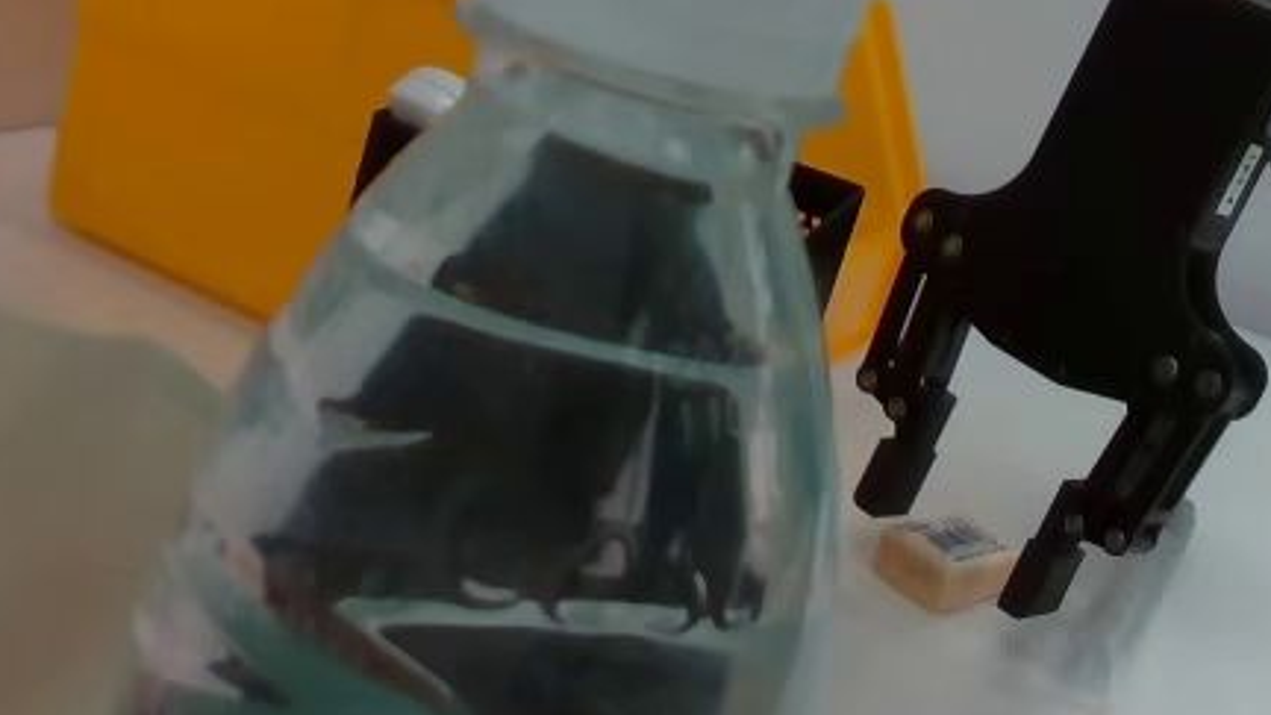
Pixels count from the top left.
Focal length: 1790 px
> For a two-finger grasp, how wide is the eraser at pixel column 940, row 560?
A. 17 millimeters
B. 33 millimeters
B
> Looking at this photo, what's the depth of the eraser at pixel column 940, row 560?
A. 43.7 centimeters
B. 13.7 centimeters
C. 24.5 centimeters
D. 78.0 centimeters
A
